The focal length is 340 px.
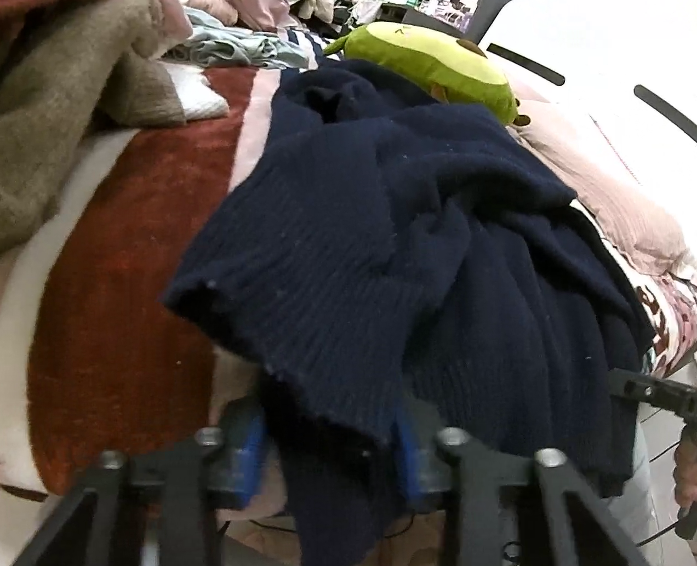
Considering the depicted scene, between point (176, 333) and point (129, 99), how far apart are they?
16.6 cm

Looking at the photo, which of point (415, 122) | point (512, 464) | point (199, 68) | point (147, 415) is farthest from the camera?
point (199, 68)

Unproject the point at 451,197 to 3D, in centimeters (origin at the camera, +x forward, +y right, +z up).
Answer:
(17.6, 5.7, 4.7)

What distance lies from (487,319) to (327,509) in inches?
3.96

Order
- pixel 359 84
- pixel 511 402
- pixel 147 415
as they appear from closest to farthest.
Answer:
pixel 147 415, pixel 511 402, pixel 359 84

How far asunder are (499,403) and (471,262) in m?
0.068

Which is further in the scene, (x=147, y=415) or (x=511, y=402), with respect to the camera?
(x=511, y=402)

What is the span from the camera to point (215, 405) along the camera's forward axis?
0.323 ft

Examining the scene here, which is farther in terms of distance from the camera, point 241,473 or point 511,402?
point 511,402

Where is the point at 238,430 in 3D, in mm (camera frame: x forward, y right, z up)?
(82, -30, -40)

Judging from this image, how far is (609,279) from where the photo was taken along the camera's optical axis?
21.4cm

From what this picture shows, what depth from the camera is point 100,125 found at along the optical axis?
0.159 m

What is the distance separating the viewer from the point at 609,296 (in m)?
0.196

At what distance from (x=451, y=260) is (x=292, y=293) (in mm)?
81

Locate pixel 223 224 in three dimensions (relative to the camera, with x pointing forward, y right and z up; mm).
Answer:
(95, -37, 17)

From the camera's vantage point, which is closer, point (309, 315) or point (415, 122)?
point (309, 315)

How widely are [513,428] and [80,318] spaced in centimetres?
17.7

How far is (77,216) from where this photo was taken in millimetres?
118

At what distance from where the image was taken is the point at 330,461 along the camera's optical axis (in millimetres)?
97

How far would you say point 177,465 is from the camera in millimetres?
64

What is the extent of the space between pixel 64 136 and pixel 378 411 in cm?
14.5

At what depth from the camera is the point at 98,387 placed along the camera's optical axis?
8.5 cm

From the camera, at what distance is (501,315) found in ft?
0.472
